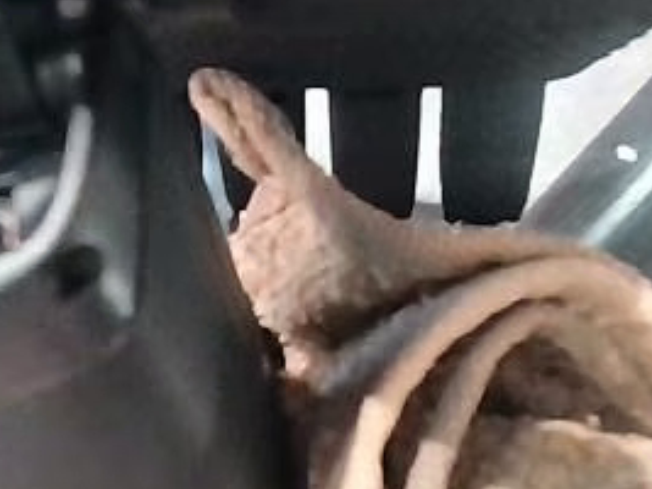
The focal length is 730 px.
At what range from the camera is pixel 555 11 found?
2.46 inches

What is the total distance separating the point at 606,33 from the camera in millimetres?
66

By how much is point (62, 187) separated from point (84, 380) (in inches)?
0.55

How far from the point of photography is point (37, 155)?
0.172 ft

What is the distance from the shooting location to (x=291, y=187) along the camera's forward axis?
0.09 metres

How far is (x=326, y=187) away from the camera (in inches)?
3.32

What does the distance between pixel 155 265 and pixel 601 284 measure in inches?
1.83

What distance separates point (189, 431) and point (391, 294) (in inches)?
1.16

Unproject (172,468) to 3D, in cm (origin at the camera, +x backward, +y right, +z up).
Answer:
(-5.9, -1.3, -1.8)

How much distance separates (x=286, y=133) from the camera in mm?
89

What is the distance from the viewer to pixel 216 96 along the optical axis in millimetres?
88

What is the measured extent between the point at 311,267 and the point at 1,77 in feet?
0.13

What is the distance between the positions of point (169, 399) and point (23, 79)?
2.6cm

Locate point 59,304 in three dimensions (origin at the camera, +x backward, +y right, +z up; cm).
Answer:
(-4.8, -1.8, -0.4)

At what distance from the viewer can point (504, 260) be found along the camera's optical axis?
0.251 feet

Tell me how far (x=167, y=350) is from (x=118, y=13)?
2.5 centimetres

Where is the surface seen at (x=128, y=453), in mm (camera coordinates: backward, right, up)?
(-57, -16, -17)

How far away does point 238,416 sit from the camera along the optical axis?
0.209ft
